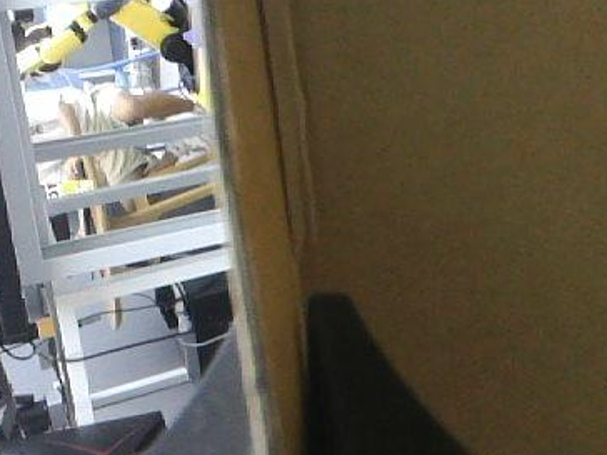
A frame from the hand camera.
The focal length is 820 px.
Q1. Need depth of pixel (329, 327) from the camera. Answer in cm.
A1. 10.6cm

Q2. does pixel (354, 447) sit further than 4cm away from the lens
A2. Yes

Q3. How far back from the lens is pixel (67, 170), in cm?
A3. 333.2cm

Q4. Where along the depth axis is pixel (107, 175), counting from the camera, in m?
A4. 3.043m

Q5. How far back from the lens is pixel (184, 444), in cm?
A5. 8.2cm

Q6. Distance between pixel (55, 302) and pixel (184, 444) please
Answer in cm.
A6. 178.1cm

